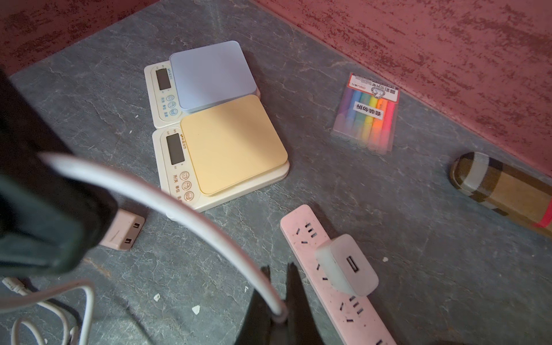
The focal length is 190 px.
lateral gap from the gripper to the plug at (351,274): 67 mm right.
the scale at (221,155) side-to-side offset from the gripper axis: 72 mm left.
horizontal and vertical gripper correction for the marker pack at (366,113): 158 mm right; 20 mm up.
shift to point the jaws at the pink power strip at (355,319): 86 mm right; 134 mm down.
remaining fingertip advance to the plug at (351,274): 50 mm.
